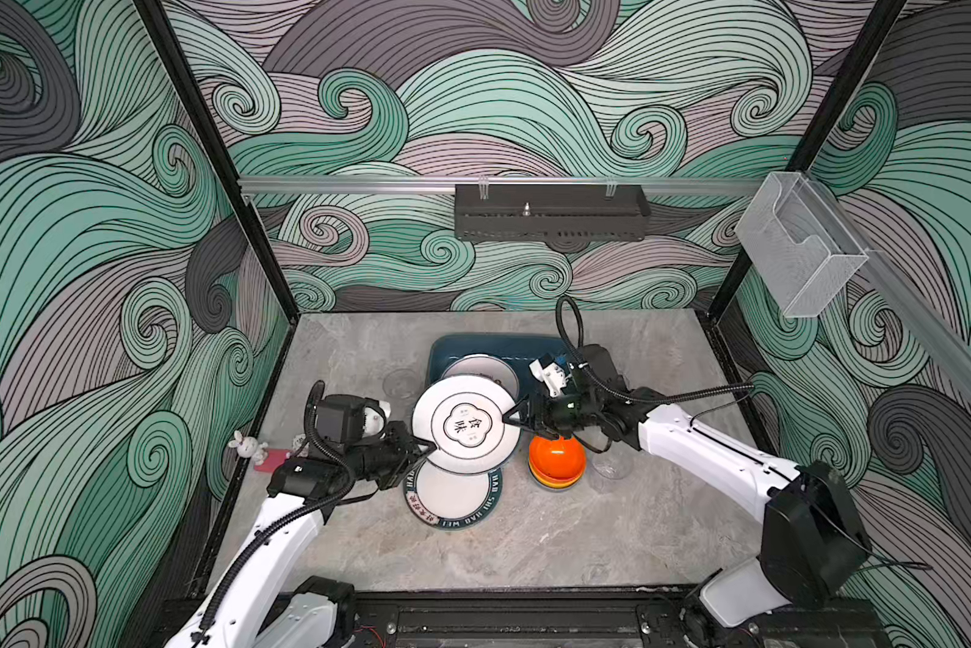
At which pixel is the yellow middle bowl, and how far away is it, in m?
(551, 484), 0.862 m
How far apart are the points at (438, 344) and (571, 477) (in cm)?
44.6
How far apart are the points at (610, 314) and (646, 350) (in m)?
0.149
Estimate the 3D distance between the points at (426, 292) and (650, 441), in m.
0.804
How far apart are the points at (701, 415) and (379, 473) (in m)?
0.458
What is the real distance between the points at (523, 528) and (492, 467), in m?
0.206
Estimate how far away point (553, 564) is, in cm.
82.2
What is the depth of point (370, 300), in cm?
124.8
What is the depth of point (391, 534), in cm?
85.6
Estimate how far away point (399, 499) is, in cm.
89.2
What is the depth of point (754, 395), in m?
1.122
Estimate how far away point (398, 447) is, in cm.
68.1
